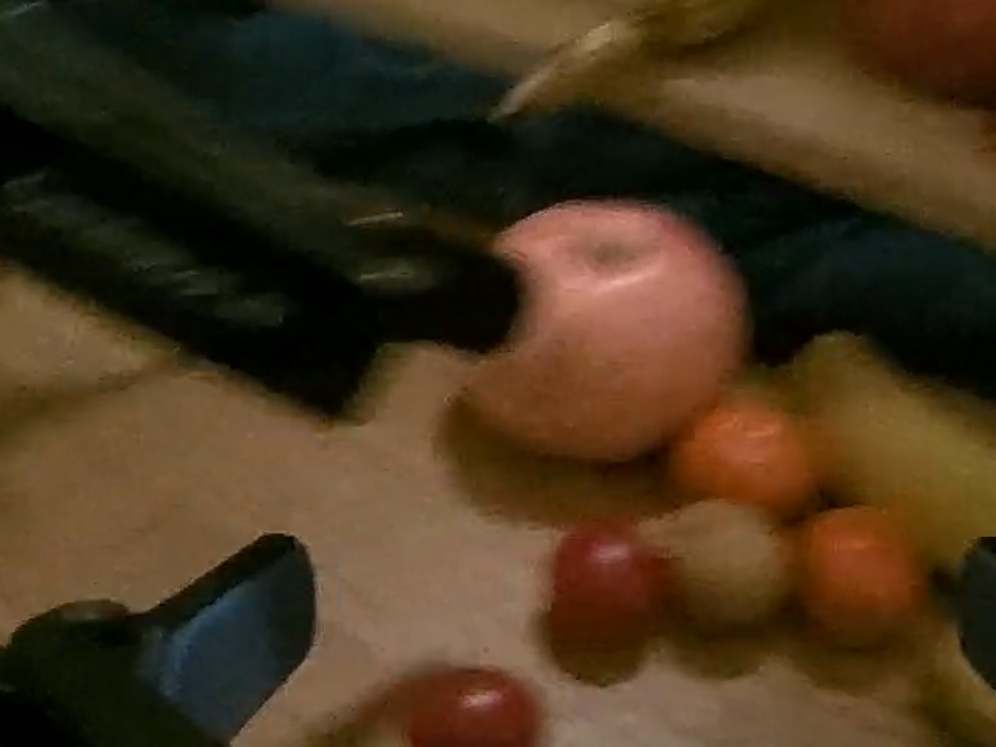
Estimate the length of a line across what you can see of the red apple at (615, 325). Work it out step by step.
Physical span ≈ 6.1 cm
Opposite edges: (589, 460), (640, 204)
Apparent span = √((640 - 589)² + (460 - 204)²) = 261 px
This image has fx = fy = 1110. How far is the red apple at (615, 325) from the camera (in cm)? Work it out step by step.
Depth = focal length × physical span / apparent span = 1110 × 6.1 / 261 = 25.9 cm
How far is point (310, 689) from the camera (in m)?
0.20
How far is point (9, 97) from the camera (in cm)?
11.5
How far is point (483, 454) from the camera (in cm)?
26.4
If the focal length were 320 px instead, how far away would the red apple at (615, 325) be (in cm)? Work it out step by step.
Depth = focal length × physical span / apparent span = 320 × 6.1 / 261 = 7.5 cm
